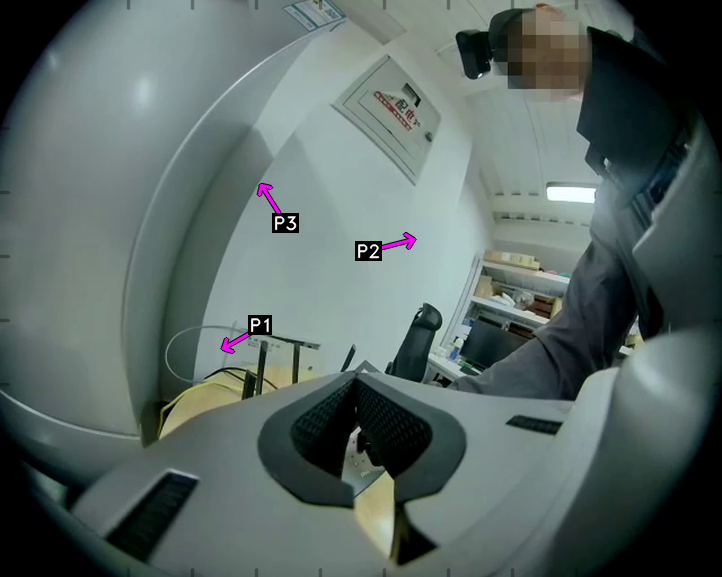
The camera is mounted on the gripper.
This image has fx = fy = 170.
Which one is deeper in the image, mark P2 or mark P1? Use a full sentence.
Seen from the camera, of mark P1 and mark P2 the further one is mark P2.
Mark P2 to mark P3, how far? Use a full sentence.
A string stretched from mark P2 to mark P3 would measure 66 centimetres.
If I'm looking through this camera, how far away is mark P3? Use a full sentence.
The depth of mark P3 is 40 centimetres.
